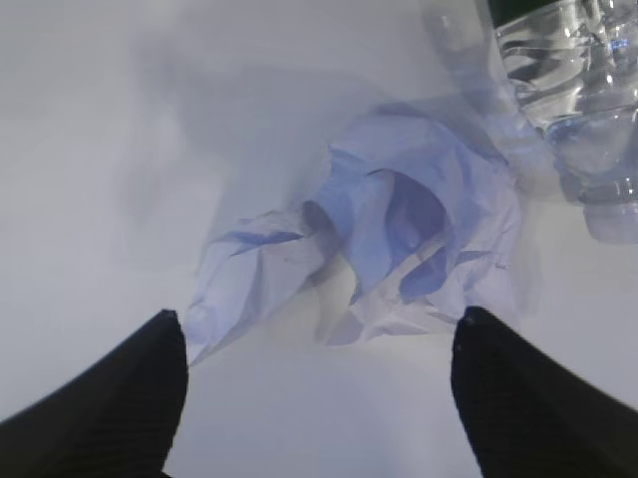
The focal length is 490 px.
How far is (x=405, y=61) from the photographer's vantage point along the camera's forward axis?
0.737ft

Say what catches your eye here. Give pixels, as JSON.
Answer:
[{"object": "water bottle", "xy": [562, 71]}]

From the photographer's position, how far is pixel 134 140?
243 mm

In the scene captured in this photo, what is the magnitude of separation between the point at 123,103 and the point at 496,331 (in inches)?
8.19

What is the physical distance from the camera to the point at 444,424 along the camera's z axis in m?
0.26

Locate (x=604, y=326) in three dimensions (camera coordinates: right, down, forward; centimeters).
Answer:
(13.9, 5.2, 24.2)

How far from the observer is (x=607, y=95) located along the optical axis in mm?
176

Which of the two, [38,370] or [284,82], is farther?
[38,370]

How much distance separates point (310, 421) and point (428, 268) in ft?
0.45

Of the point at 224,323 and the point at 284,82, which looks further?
the point at 284,82

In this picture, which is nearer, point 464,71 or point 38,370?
point 464,71

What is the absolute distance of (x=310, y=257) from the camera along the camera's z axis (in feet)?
0.63

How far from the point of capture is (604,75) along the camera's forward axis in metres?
0.17

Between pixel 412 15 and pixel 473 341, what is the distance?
166 millimetres

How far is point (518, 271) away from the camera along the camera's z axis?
24.0 centimetres

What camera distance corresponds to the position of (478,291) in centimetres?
21.9

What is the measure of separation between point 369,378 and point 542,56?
173mm

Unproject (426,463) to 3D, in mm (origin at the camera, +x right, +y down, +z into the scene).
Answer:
(57, 131, 266)
